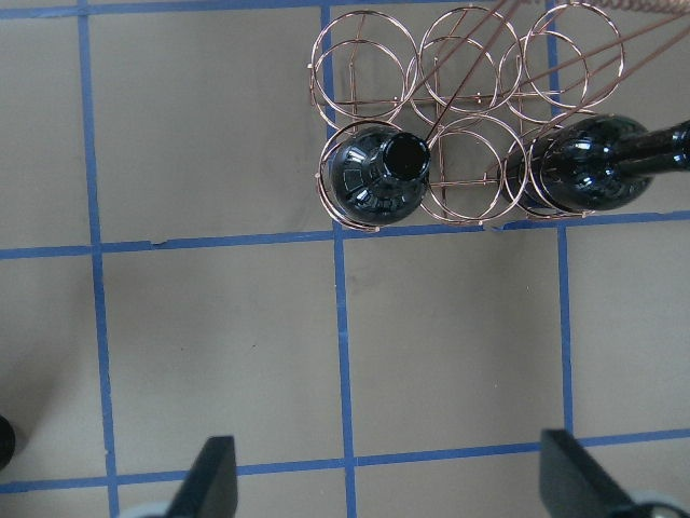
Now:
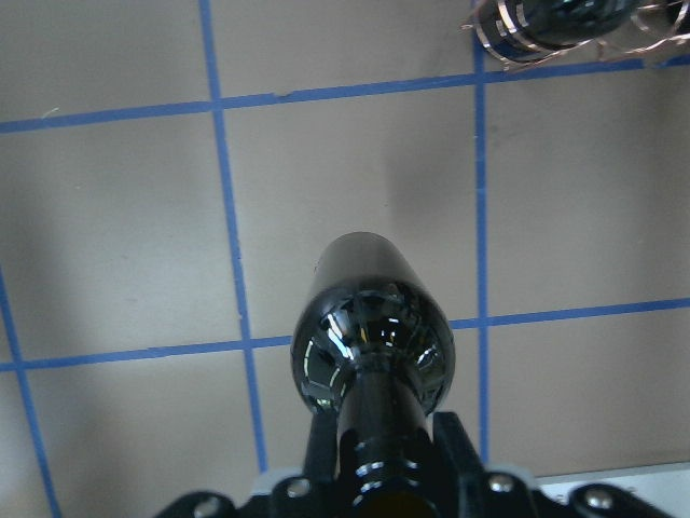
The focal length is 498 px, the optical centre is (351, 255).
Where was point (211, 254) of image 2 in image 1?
[81, 388]
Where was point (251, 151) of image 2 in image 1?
[127, 292]
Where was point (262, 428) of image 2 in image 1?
out of view
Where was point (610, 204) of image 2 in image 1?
[464, 349]
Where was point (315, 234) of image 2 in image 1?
[184, 372]
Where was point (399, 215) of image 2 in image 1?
[265, 355]
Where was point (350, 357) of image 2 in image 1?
out of view
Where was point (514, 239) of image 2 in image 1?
[375, 380]
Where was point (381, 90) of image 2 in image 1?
[249, 242]
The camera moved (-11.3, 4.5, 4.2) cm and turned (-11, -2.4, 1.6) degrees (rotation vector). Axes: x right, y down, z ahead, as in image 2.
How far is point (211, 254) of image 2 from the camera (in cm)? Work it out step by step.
In image 1: (81, 388)
Lens distortion: small
With the camera's turn undone = (81, 388) rotated by (11, 2.4, -1.6) degrees = (118, 294)
Parallax in x = 118 − 211 = -93 px
Pixels from centre = 118 − 351 = -233 px
Depth = (focal length × move right − pixels from centre × move ahead) / parallax = (498 × (-11.3) − (-233) × 4.2) / (-93) = (-5627.4 − (-978.6)) / (-93) = -4648.8 / (-93) = 50.0 cm
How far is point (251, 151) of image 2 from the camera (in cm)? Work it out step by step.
In image 1: (127, 292)
Lens distortion: small
With the camera's turn undone = (127, 292) rotated by (11, 2.4, -1.6) degrees = (151, 202)
Parallax in x = 151 − 251 = -100 px
Pixels from centre = 151 − 351 = -200 px
Depth = (focal length × move right − pixels from centre × move ahead) / parallax = (498 × (-11.3) − (-200) × 4.2) / (-100) = (-5627.4 − (-840)) / (-100) = -4787.4 / (-100) = 47.9 cm
